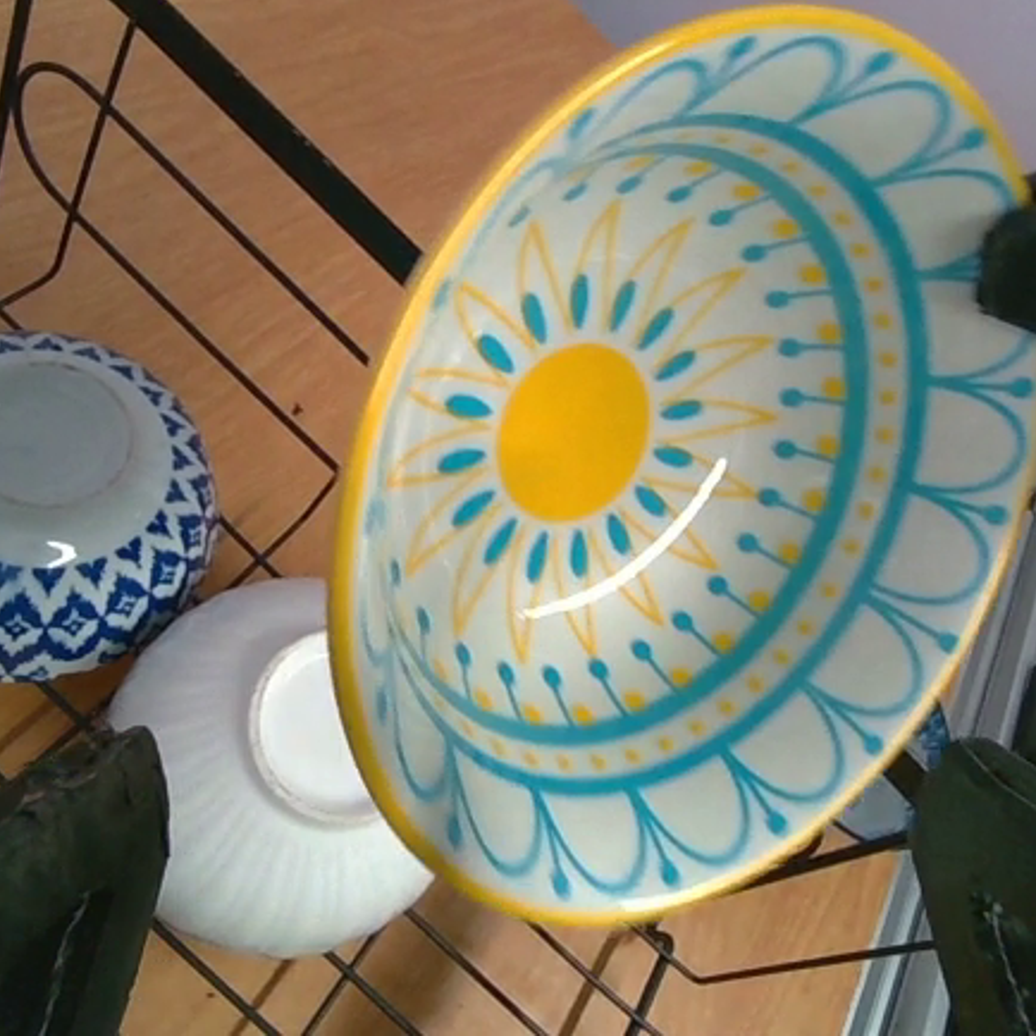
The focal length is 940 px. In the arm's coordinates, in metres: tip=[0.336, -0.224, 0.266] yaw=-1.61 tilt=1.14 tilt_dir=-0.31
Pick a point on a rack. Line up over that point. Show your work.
Rack: at (48, 249)
Where the gripper would land: (444, 830)
Gap right in the image ~ -0.095 m
Gap up in the image ~ 0.258 m
Image right, in the arm's axes = (cos(yaw), sin(yaw)) = (cos(-1.61), sin(-1.61)) = (-0.039, -0.999)
Image up, in the arm's axes = (-sin(yaw), cos(yaw)) = (0.999, -0.039)
Move = gap right * image right + gap up * image up = -0.095 * (-0.039, -0.999) + 0.258 * (0.999, -0.039) = (0.261, 0.085) m
Goal = tip + move = (0.336, -0.224) + (0.261, 0.085) = (0.597, -0.139) m
Distance to move = sqrt(0.261**2 + 0.085**2) = 0.274 m
Lined up already (within 0.02 m)? 0.274 >= 0.02, so no
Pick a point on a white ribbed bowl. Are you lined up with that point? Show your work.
White ribbed bowl: at (287, 867)
Where the gripper would land: (444, 830)
Gap right in the image ~ 0.026 m (measured parallel to the ground, though from here the point appears left of the landing spot)
Gap up in the image ~ 0.024 m (measured parallel to the ground, though from here the point appears below the landing spot)
Image right, in the arm's axes = (cos(yaw), sin(yaw)) = (cos(-1.61), sin(-1.61)) = (-0.039, -0.999)
Image up, in the arm's axes = (-sin(yaw), cos(yaw)) = (0.999, -0.039)
Move = gap right * image right + gap up * image up = 0.026 * (-0.039, -0.999) + 0.024 * (0.999, -0.039) = (0.023, -0.027) m
Goal = tip + move = (0.336, -0.224) + (0.023, -0.027) = (0.359, -0.251) m
Distance to move = sqrt(0.023**2 + (-0.027)**2) = 0.035 m
Lined up (within 0.02 m)? 0.035 >= 0.02, so no
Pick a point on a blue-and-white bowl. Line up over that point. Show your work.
Blue-and-white bowl: at (17, 500)
Where the gripper would land: (444, 830)
Gap right in the image ~ -0.066 m
Gap up in the image ~ 0.108 m
Image right, in the arm's axes = (cos(yaw), sin(yaw)) = (cos(-1.61), sin(-1.61)) = (-0.039, -0.999)
Image up, in the arm's axes = (-sin(yaw), cos(yaw)) = (0.999, -0.039)
Move = gap right * image right + gap up * image up = -0.066 * (-0.039, -0.999) + 0.108 * (0.999, -0.039) = (0.110, 0.062) m
Goal = tip + move = (0.336, -0.224) + (0.110, 0.062) = (0.446, -0.162) m
Distance to move = sqrt(0.110**2 + 0.062**2) = 0.126 m
Lined up already (within 0.02 m)? 0.126 >= 0.02, so no
